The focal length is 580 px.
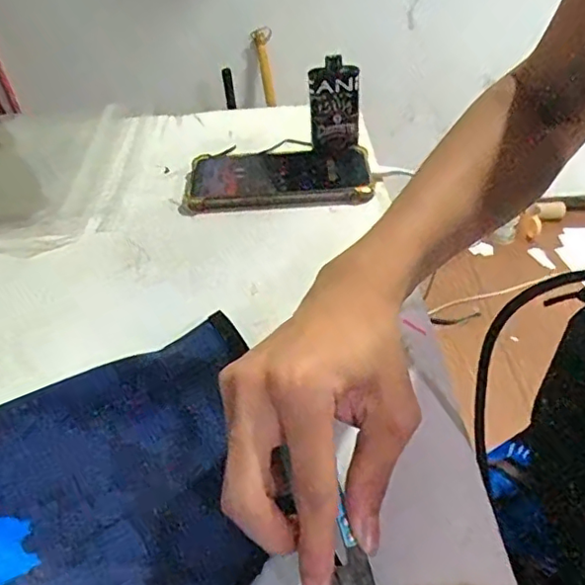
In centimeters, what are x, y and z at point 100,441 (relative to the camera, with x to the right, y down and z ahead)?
(-10.8, 8.4, 32.5)

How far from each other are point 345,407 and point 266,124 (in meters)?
0.45

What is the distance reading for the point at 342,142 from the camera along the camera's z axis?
54.5 centimetres

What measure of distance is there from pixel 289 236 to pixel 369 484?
0.26m

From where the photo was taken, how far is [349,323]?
0.26m

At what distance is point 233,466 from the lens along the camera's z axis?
0.23m

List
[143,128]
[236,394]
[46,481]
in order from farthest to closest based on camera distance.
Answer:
[143,128] > [46,481] > [236,394]

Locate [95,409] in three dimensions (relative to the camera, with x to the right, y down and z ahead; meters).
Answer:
(-0.115, 0.068, 0.336)

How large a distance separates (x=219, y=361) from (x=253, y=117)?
37.3 cm

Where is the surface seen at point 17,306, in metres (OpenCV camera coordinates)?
(-0.204, 0.011, 0.427)

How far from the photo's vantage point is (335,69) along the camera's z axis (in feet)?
1.67

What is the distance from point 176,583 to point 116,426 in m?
0.10

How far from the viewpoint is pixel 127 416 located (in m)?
0.33

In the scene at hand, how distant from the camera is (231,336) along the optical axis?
35.7 cm

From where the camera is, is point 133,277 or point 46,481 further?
point 133,277

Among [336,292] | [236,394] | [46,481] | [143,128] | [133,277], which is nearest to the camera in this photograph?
[236,394]

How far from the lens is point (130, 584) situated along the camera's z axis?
10.35 inches

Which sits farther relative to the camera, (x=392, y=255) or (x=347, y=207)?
(x=347, y=207)

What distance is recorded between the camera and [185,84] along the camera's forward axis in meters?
1.58

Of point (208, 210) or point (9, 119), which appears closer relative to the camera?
point (208, 210)

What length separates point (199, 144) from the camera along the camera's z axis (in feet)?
1.98

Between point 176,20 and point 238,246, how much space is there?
3.667ft

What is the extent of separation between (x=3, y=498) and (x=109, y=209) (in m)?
0.27
